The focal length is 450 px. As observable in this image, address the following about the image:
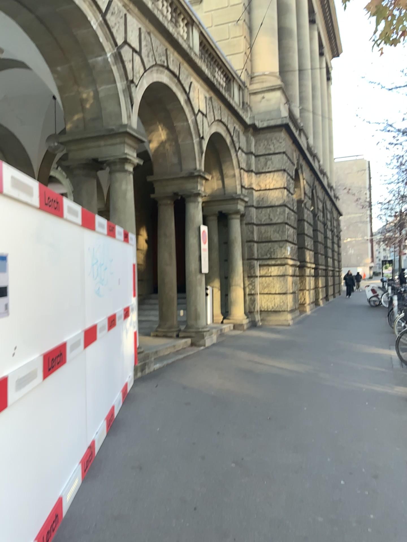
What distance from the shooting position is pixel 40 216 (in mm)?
2570

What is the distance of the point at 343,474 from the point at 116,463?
5.83 feet

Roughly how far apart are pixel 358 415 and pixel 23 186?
4.04 metres

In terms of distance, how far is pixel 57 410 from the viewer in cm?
288

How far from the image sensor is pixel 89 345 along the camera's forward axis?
378cm

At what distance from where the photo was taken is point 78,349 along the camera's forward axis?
344 centimetres

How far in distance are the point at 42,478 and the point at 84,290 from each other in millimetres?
1459

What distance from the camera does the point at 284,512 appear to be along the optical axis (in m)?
2.94

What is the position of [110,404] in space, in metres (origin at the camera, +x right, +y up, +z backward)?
(-0.97, -1.46, -4.74)

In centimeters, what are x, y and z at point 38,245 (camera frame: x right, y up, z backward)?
(-91, 11, -251)

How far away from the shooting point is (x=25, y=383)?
2332mm

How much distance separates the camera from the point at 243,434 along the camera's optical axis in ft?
14.0

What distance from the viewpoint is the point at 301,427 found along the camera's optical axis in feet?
14.4

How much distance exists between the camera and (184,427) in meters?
4.43

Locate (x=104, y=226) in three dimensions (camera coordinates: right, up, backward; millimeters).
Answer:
(-1026, 401, -4715)

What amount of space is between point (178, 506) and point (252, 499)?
51 centimetres
